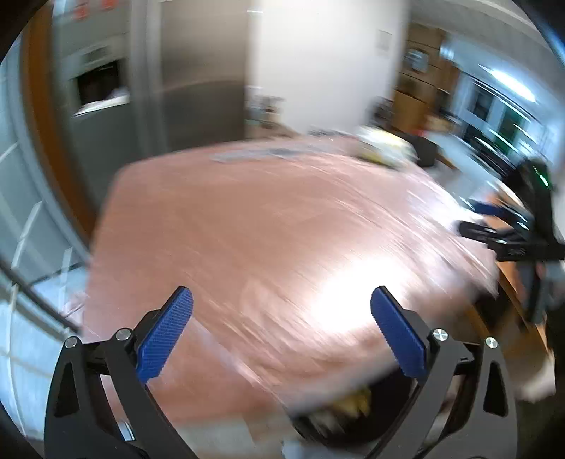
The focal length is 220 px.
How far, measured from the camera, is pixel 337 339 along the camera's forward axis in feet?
0.624

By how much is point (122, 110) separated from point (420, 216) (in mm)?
1032

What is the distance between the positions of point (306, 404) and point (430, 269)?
0.801 feet

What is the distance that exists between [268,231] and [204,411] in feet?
0.730

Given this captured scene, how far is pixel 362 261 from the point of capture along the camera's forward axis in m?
0.260

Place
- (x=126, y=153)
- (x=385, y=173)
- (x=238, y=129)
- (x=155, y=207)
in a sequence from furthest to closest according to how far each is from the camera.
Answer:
(x=238, y=129)
(x=126, y=153)
(x=385, y=173)
(x=155, y=207)

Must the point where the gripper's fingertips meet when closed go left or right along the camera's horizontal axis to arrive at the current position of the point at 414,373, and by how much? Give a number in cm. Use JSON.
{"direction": "right", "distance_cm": 5.2}

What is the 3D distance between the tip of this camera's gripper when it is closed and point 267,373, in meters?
0.098

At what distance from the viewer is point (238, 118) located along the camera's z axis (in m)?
0.927

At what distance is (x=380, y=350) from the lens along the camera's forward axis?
181 mm

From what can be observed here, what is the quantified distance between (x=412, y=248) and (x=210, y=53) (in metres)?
0.945

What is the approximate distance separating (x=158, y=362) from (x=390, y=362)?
0.633ft

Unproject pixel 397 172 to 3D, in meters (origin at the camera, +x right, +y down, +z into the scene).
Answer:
(0.271, -0.137, 0.438)

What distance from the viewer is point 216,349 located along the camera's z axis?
0.174 meters

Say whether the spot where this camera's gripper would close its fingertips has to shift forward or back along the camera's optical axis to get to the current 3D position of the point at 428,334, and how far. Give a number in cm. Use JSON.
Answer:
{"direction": "back", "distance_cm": 6.6}

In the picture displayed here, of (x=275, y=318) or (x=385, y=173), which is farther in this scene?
(x=385, y=173)

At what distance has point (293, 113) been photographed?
1.792m

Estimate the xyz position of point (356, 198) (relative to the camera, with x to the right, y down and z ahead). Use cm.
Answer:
(12.9, -5.6, 34.9)

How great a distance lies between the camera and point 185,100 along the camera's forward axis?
2.373ft

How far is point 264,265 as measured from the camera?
245 millimetres

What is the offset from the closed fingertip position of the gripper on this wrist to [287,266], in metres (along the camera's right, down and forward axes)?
(0.009, 0.005, 0.117)

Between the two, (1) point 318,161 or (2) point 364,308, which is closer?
(2) point 364,308

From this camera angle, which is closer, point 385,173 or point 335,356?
point 335,356

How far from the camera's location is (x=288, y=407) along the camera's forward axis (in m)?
0.131

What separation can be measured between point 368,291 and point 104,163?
1.085 meters

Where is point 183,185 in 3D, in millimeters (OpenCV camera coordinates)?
(-164, -76, 336)

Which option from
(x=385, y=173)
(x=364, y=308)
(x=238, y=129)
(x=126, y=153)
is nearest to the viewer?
(x=364, y=308)
